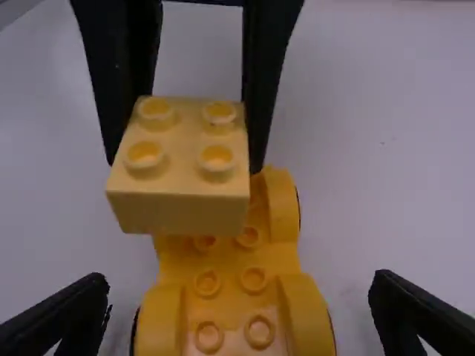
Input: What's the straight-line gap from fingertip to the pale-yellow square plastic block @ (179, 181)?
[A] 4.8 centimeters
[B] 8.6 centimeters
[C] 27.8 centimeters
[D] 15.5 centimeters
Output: A
